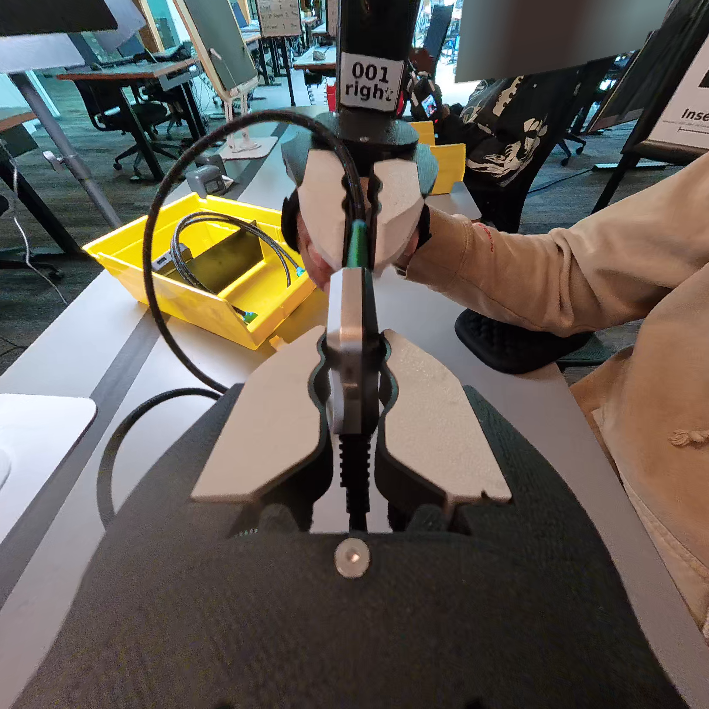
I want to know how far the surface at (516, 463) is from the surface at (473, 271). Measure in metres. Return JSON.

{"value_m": 0.293}

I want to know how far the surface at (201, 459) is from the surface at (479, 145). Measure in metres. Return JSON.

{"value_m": 1.078}

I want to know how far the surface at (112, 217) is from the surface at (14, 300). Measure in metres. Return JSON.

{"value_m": 1.785}

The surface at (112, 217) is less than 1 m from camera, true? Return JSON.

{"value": true}

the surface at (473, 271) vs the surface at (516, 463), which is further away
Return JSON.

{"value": "surface at (473, 271)"}

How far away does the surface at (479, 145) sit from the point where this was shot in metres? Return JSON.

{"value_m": 0.854}

